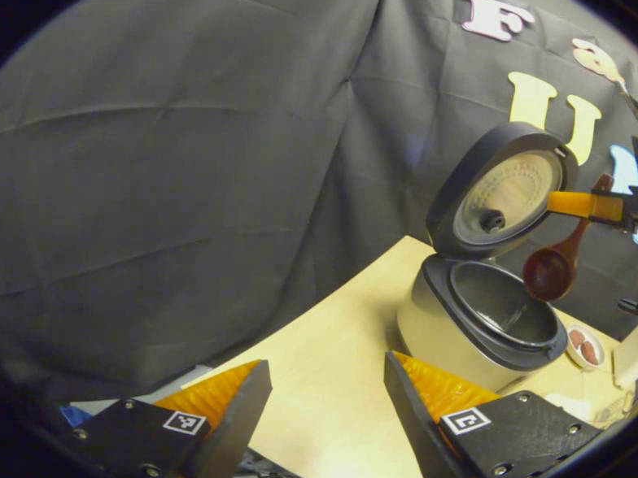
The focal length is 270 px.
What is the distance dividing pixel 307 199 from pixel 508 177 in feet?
2.193

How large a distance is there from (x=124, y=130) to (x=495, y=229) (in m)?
0.735

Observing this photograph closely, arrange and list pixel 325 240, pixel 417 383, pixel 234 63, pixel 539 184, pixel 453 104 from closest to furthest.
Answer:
pixel 417 383 → pixel 539 184 → pixel 234 63 → pixel 453 104 → pixel 325 240

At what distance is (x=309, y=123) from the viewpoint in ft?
2.407

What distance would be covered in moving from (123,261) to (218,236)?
0.922 ft

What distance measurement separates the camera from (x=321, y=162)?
85.3cm

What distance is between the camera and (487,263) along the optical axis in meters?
0.390

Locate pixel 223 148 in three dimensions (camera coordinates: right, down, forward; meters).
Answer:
(-0.240, -0.256, 0.582)

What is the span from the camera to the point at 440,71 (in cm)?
62.1

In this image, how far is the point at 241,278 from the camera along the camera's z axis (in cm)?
81.0

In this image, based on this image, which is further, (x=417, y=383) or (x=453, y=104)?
(x=453, y=104)

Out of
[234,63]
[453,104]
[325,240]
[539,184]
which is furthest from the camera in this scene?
[325,240]

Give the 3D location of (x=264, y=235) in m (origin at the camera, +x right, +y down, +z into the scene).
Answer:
(-0.171, -0.013, 0.809)

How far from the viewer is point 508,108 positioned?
55.4 cm

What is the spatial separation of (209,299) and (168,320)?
158mm

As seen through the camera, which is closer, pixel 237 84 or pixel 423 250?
pixel 237 84

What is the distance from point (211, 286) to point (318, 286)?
1.804 feet

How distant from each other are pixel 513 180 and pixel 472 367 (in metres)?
0.297

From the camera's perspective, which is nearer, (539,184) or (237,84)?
(539,184)

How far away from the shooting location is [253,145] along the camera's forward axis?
637mm

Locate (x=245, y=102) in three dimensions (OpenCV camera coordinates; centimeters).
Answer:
(-18.9, -39.2, 55.4)

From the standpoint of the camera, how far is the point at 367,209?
36.59 inches

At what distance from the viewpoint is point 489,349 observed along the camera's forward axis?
212mm
